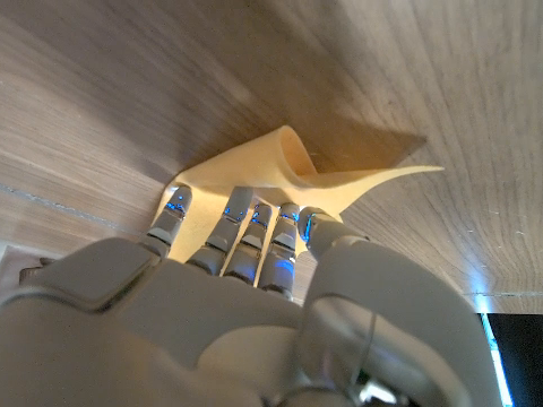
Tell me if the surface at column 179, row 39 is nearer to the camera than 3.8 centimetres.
no
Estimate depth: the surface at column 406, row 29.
The surface at column 406, row 29 sits about 8.4 centimetres away.
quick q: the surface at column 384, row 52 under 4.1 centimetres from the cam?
no
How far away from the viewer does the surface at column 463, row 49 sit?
I'd estimate 9.0 centimetres.
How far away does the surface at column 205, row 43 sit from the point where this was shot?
Roughly 8.3 centimetres.
